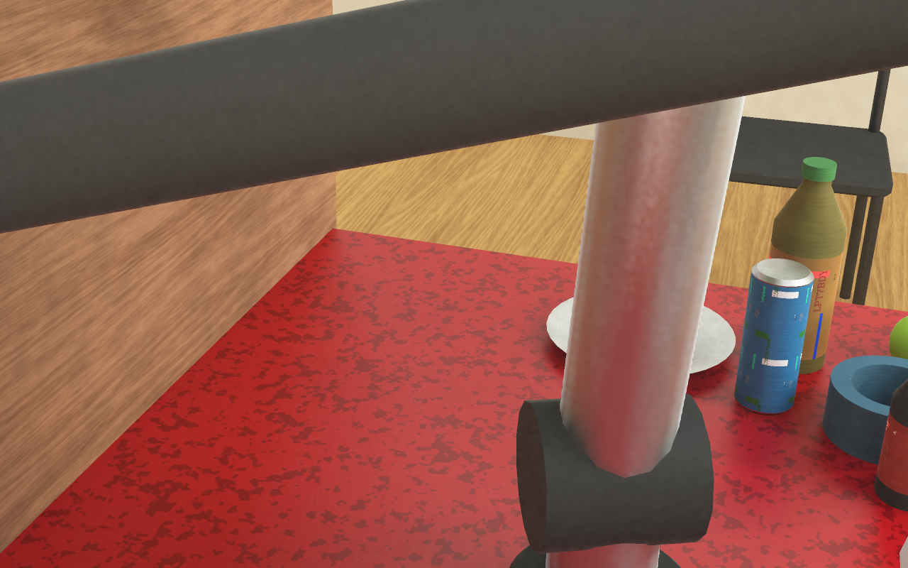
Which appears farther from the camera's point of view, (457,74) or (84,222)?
(84,222)

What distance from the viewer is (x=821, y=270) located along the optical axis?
1.149 metres

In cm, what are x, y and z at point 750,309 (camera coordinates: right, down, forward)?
(25.9, 2.2, 109.6)

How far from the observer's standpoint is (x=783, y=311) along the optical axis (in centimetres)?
107.6

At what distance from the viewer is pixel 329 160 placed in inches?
19.60

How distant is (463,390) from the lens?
1.153m

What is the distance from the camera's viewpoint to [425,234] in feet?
11.929

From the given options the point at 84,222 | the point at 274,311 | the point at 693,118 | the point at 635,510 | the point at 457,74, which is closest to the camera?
the point at 457,74

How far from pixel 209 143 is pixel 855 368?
77.7cm

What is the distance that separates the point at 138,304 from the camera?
3.503ft

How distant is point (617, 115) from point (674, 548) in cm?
54.0

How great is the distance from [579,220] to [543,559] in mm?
2925

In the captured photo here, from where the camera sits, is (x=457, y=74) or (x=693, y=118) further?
(x=693, y=118)

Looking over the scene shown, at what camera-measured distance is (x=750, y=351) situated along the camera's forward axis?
1.106 meters

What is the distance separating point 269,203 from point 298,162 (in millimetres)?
814

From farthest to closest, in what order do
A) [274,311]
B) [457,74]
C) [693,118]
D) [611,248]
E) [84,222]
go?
[274,311], [84,222], [611,248], [693,118], [457,74]

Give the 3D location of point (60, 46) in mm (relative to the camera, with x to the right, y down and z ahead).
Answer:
(-283, -171, 903)

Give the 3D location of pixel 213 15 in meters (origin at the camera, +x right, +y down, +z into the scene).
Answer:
(-0.215, -0.239, 1.120)

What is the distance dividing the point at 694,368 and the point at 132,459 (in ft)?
1.679

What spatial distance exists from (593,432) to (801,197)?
48.1 centimetres

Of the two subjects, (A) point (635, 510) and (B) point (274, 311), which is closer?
(A) point (635, 510)

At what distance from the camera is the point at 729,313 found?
130.8 cm

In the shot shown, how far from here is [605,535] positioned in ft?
2.564
